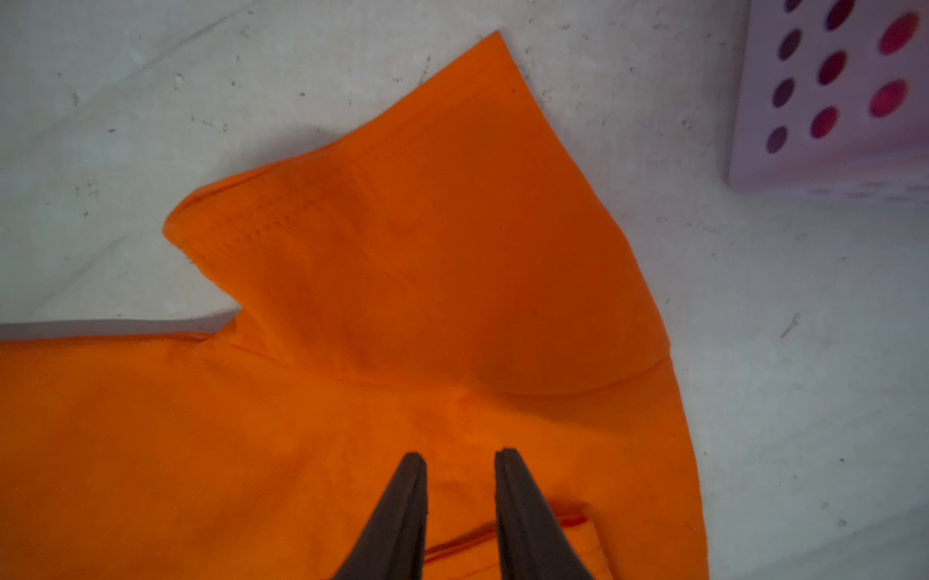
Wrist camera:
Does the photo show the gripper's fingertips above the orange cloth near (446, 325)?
No.

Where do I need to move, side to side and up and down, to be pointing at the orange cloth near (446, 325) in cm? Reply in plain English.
Needs 0.6 centimeters to the left and 1.3 centimeters up to point at the orange cloth near (446, 325).

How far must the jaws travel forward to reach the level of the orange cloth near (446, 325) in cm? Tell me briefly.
Around 5.2 centimeters forward.

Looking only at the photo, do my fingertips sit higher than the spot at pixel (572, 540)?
Yes.

